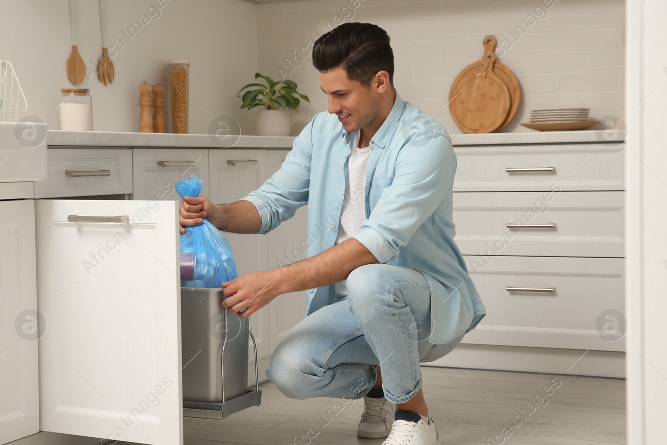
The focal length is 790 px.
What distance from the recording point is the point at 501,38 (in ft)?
11.1

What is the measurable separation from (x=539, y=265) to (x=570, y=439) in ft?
2.96

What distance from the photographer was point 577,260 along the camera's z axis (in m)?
2.88

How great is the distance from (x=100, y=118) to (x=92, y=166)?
0.87 meters

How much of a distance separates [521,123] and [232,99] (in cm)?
130

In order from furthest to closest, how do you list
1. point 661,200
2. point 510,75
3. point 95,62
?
point 510,75 > point 95,62 > point 661,200

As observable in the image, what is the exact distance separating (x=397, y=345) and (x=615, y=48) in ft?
6.41

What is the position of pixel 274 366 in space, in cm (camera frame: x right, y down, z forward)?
(-15, 36, 198)

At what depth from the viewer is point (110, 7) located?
291cm

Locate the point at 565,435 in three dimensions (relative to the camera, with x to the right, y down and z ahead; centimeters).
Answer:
(63, 58, 218)

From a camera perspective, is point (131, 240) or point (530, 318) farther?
point (530, 318)

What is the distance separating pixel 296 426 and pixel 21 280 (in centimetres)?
89

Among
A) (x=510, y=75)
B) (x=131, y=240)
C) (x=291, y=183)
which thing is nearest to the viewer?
(x=131, y=240)

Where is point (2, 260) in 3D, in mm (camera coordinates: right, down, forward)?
(-752, 86, 1789)

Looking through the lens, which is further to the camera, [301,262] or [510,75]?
[510,75]

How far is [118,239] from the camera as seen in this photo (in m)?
1.75

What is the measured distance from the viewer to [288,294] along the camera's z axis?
292cm

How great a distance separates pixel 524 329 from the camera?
296cm

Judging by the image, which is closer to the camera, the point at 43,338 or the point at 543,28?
the point at 43,338

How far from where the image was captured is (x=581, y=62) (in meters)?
3.28

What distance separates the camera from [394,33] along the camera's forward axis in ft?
11.8

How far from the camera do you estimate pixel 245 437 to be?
2175 mm

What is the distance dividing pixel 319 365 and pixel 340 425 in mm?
444
